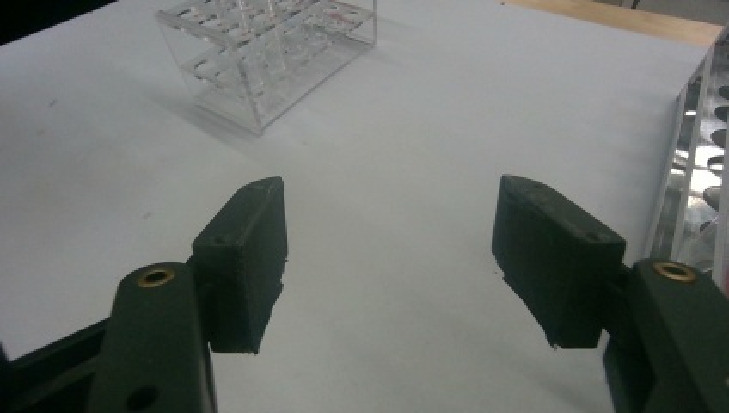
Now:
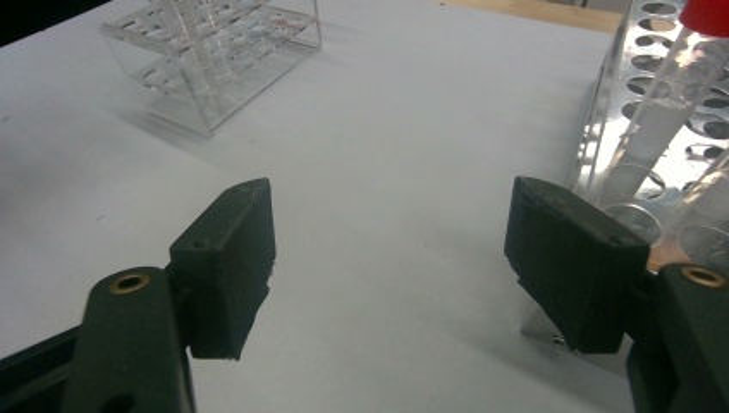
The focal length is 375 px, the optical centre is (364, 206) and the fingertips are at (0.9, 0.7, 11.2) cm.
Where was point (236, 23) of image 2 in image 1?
[295, 16]
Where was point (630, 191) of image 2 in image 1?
out of view
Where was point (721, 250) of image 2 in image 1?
out of view
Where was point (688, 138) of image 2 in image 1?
out of view
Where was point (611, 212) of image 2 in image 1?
out of view
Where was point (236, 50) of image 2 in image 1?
[290, 44]
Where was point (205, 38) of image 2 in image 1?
[264, 31]
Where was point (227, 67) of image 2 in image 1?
[282, 63]
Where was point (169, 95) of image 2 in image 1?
[220, 88]
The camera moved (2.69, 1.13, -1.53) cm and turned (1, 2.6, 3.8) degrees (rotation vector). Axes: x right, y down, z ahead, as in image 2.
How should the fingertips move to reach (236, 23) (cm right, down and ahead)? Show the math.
In image 1: (295, 16)
Lens distortion: small
With the camera's turn undone = (295, 16) rotated by (-1, -2.6, -3.8) degrees = (266, 28)
Parallax in x = 266 - 236 = 30 px
Pixels from centre = 266 - 364 = -98 px
Depth = (focal length * move right - pixels from centre * move ahead) / parallax = (375 * 2.69 - (-98) * (-1.53)) / 30 = (1008.75 - 149.94) / 30 = 858.81 / 30 = 28.6 cm
Right of the camera = (x - centre x) * depth / focal length = (236 - 364) * 28.6 / 375 = -9.8 cm
Down from the camera = (y - centre y) * depth / focal length = (23 - 206) * 28.6 / 375 = -14.0 cm
Offset = (right, down, depth) - fingertips = (-9.8, -14.0, 28.6) - (0.9, 0.7, 11.2) = (-10.7, -14.7, 17.4) cm
Between the fingers? no
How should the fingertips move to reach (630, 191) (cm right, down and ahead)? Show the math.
In image 1: out of view, so can't triangulate
Depth by eye: about 14.0 cm
Right of the camera = (x - centre x) * depth / focal length = (630 - 364) * 14.0 / 375 = 9.9 cm
Down from the camera = (y - centre y) * depth / focal length = (191 - 206) * 14.0 / 375 = -0.6 cm
Offset = (right, down, depth) - fingertips = (9.9, -0.6, 14.0) - (0.9, 0.7, 11.2) = (9.0, -1.3, 2.8) cm
Between the fingers? no
